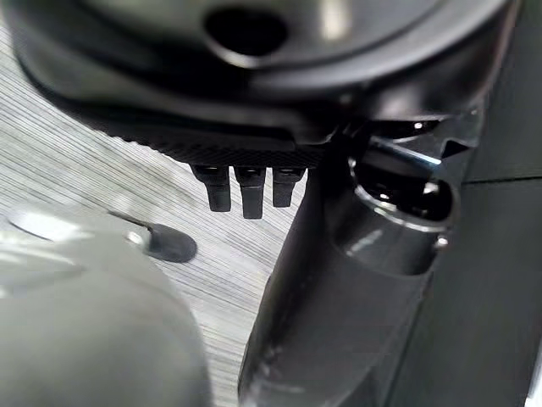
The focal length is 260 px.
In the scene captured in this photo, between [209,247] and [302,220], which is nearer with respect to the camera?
[302,220]

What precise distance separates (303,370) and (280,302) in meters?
0.026

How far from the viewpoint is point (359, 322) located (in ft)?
0.251

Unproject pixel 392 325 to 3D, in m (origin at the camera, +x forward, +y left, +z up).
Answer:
(0.077, -0.033, -0.033)

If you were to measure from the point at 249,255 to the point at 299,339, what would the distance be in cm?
61.1

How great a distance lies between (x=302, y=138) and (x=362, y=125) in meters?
0.015

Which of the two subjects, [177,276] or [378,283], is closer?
[378,283]

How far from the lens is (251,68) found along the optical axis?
0.163 feet

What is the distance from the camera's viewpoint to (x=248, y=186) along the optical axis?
14.9 centimetres

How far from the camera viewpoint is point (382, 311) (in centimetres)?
7.4

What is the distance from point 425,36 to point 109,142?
0.605 metres

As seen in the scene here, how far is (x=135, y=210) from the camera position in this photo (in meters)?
0.545

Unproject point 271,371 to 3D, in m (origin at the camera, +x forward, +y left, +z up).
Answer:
(0.095, 0.005, -0.058)

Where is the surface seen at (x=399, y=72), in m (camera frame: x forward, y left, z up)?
(0.049, -0.022, 0.027)

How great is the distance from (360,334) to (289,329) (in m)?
0.023

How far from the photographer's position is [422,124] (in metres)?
0.063

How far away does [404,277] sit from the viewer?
0.225 feet

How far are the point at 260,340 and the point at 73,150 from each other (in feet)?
1.881

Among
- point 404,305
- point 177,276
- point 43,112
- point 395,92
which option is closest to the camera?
point 395,92

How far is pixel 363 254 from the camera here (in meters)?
0.068

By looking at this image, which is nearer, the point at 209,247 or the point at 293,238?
the point at 293,238

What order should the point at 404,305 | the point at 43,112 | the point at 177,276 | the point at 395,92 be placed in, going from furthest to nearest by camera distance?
the point at 177,276
the point at 43,112
the point at 404,305
the point at 395,92

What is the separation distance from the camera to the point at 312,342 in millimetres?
84
